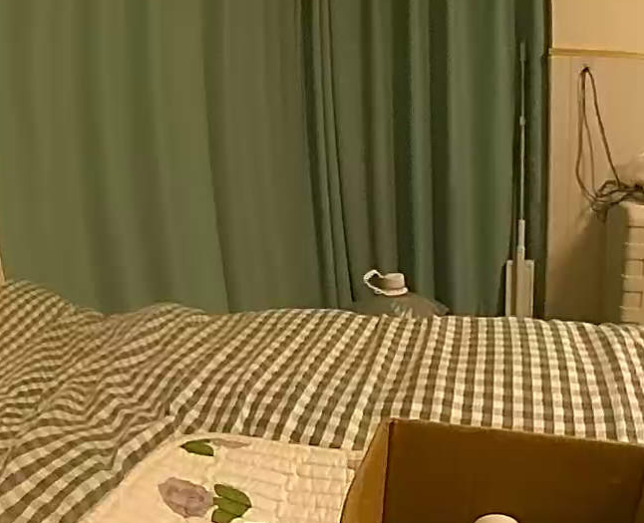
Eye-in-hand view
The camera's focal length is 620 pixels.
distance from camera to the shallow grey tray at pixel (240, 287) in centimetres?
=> No shallow grey tray in this image
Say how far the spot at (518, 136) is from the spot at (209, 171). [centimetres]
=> 120cm
